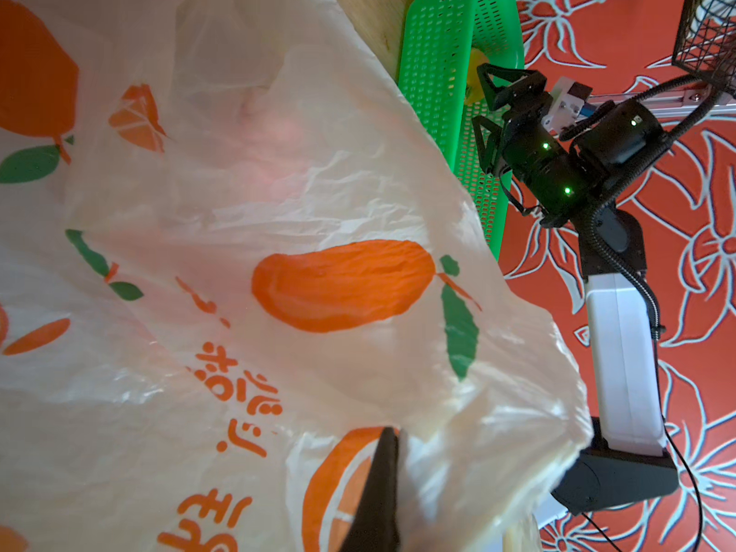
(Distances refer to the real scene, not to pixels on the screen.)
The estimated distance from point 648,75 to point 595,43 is 13.9 cm.
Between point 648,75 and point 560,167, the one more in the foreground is point 560,167.
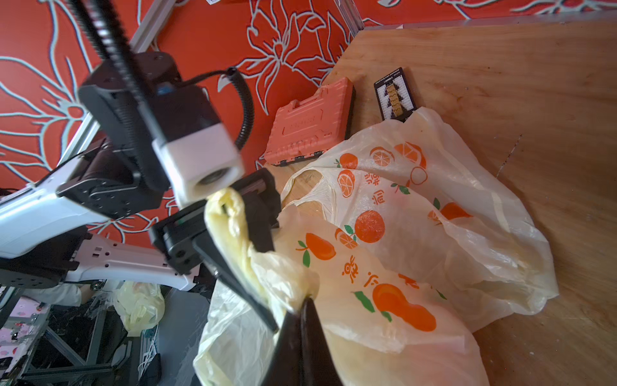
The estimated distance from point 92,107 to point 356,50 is 69.9 cm.
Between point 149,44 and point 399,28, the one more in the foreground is point 149,44.
